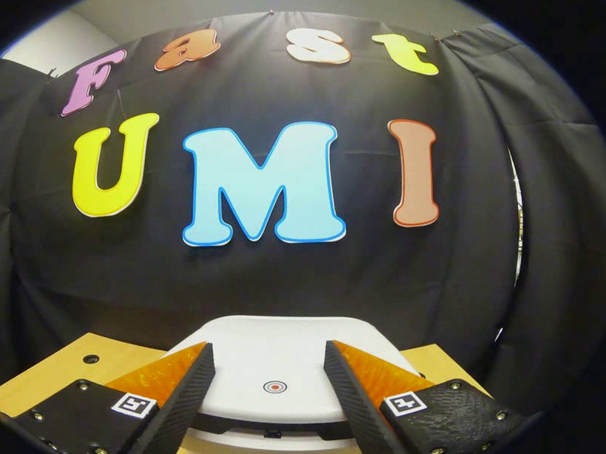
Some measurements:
Weighing the point at 272,331 against the point at 260,229 for camera distance, the nearer is the point at 272,331.
Straight-line distance, the point at 260,229 to the point at 365,275: 11 in.
The estimated depth of the point at 365,275 from the camera is 21 in.
Of the point at 176,276 and the point at 169,396, the one sitting further away is the point at 176,276.
